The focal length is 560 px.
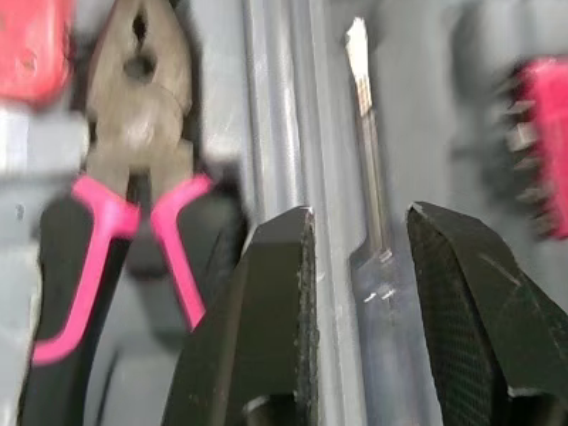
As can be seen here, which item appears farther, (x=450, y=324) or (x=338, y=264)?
(x=338, y=264)

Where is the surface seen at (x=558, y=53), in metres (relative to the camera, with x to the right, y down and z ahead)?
(0.075, -0.044, 0.145)

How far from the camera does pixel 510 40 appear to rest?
0.146 m

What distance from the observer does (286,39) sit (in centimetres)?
14.3

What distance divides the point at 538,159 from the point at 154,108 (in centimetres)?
10.0

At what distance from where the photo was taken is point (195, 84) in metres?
0.143

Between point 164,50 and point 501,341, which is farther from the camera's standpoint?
point 164,50

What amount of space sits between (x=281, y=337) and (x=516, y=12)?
0.124 metres

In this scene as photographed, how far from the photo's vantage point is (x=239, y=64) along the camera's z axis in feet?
0.471

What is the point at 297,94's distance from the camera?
0.465 ft

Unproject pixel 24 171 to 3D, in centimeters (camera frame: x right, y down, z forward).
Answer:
(-6.4, -1.1, 14.1)

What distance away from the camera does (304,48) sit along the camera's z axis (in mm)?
144

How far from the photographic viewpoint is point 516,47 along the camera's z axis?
0.145 metres

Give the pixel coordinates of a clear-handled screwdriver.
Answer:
[367,131]

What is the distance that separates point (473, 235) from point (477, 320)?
0.017m

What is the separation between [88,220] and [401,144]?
7.9cm

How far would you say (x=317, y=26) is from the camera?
0.145 metres

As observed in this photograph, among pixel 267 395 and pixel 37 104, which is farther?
pixel 37 104
